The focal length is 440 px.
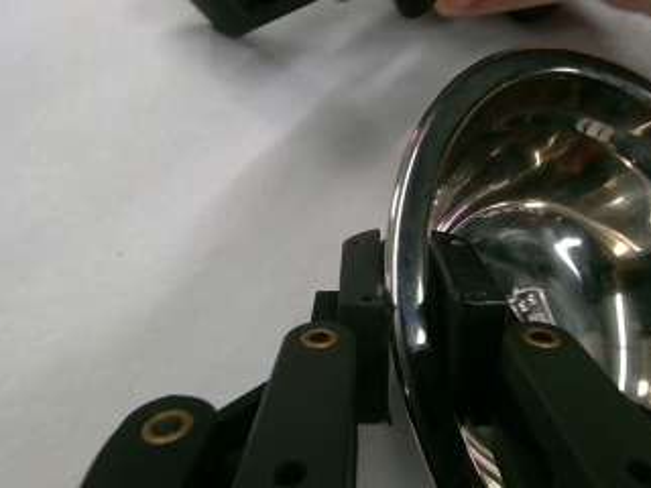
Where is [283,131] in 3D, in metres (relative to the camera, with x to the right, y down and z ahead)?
(-0.012, -0.034, 0.136)

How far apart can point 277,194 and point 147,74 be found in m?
0.050

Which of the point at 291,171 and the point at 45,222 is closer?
the point at 45,222

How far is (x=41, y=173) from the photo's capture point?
114mm

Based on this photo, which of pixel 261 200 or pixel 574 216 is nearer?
pixel 261 200

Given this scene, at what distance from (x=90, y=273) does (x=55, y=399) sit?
28mm

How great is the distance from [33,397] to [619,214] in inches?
6.95

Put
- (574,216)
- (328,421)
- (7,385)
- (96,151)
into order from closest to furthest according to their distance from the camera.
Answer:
(328,421) → (7,385) → (96,151) → (574,216)

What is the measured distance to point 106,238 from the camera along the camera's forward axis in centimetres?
11.3

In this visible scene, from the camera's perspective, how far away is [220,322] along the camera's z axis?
4.46 inches

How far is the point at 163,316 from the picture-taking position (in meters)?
0.110

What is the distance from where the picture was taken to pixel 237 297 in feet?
0.381

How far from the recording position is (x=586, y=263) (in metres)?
0.145

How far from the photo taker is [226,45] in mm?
141

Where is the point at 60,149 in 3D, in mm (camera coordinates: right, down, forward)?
(-67, -24, 117)

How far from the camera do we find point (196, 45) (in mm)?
138

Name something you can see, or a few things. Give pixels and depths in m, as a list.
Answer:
- bowl [593,253]: 0.146 m

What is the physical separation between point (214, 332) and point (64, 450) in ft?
0.124
